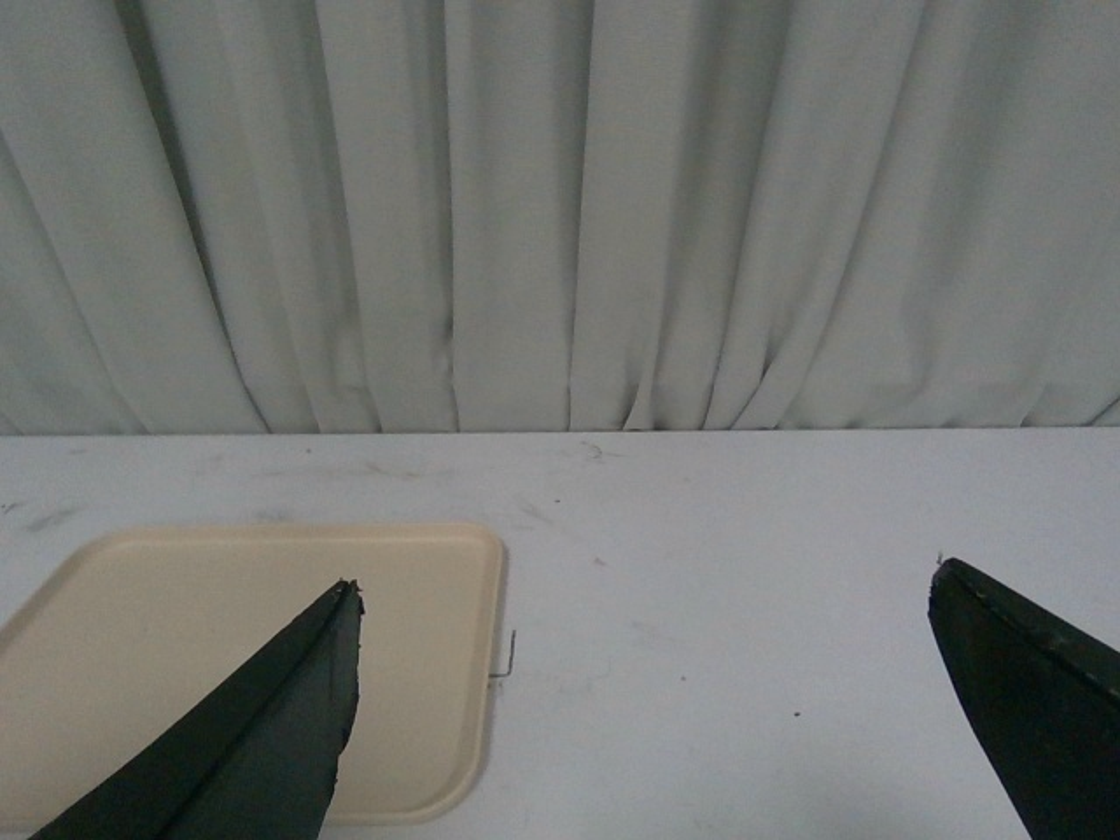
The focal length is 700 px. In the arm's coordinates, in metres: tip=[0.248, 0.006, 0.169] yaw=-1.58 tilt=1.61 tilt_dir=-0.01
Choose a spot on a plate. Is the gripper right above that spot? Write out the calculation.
Plate: pixel (210, 615)
Spot straight below the gripper: below the image
Offset right in the image ≈ -0.241 m
Offset up in the image ≈ 0.261 m
Image right, in the arm's axes = (cos(yaw), sin(yaw)) = (cos(-1.58), sin(-1.58)) = (-0.009, -1.000)
Image up, in the arm's axes = (-sin(yaw), cos(yaw)) = (1.000, -0.009)
Move = offset right * image right + offset up * image up = -0.241 * (-0.009, -1.000) + 0.261 * (1.000, -0.009) = (0.263, 0.239) m
New position = tip + move = (0.248, 0.006) + (0.263, 0.239) = (0.511, 0.245) m
Distance to move = sqrt(0.263^2 + 0.239^2) = 0.355 m
Lined up (within 0.02 m)? 0.355 >= 0.02, so no
